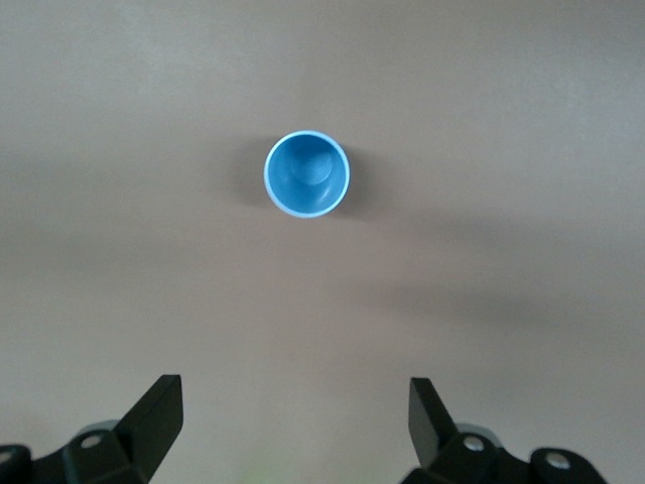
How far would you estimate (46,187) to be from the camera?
0.47 metres

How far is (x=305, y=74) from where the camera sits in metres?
0.43

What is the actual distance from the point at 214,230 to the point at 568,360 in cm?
49.7

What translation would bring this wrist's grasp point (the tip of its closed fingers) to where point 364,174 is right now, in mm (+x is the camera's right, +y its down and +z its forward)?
(57, -140, 294)

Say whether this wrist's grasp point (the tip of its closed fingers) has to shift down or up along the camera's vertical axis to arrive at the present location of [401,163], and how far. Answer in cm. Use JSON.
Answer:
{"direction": "up", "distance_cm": 15.2}

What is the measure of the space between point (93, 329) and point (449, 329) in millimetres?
481

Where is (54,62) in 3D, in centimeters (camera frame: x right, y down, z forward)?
(-30.1, -20.2, 43.1)

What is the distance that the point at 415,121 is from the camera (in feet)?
1.44

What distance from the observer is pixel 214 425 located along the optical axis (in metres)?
0.57

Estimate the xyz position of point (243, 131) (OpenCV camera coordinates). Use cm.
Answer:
(-9.4, -12.9, 44.7)

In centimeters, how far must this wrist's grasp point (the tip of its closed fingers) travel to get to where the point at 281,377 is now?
40.1

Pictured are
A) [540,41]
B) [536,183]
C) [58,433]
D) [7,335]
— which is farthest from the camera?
[58,433]

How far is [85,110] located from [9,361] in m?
0.38

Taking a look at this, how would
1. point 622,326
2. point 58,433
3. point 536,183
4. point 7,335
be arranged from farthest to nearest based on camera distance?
point 58,433, point 7,335, point 622,326, point 536,183

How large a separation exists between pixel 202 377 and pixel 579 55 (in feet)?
1.99

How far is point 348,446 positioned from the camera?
22.52 inches

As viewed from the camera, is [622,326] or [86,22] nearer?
[86,22]

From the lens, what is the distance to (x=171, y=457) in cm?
59.0

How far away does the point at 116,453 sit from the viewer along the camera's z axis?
0.340ft

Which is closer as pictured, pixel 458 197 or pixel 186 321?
pixel 458 197

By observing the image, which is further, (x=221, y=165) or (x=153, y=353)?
(x=153, y=353)

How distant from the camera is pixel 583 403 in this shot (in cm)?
53.8

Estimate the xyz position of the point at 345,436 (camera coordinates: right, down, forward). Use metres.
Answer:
(0.029, 0.281, 0.567)

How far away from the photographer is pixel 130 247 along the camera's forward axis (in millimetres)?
492

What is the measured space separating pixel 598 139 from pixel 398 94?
233 millimetres

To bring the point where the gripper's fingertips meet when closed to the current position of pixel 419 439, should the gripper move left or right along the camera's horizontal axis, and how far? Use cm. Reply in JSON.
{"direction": "right", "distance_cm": 4.3}

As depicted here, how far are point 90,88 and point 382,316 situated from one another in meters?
0.44
